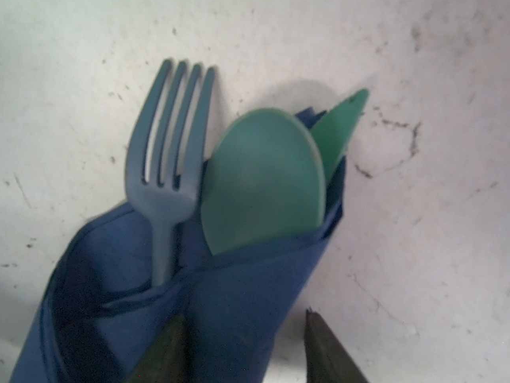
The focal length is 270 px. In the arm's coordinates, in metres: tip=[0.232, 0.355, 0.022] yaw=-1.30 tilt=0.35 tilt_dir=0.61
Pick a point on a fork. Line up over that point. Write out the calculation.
Fork: pixel (163, 197)
Where the gripper would land: (238, 328)
Error right in the picture ≈ -0.021 m
Error up in the picture ≈ 0.046 m
Picture right, in the arm's axes = (cos(yaw), sin(yaw)) = (cos(-1.30), sin(-1.30)) = (0.267, -0.964)
Picture up, in the arm's axes = (-sin(yaw), cos(yaw)) = (0.964, 0.267)
Move = error right × picture right + error up × picture up = -0.021 × (0.267, -0.964) + 0.046 × (0.964, 0.267) = (0.039, 0.033) m
Goal = tip + move = (0.232, 0.355) + (0.039, 0.033) = (0.271, 0.388) m
Distance to move = √(0.039² + 0.033²) = 0.051 m
Lined up before moving (within 0.02 m)? 0.051 ≥ 0.02, so no
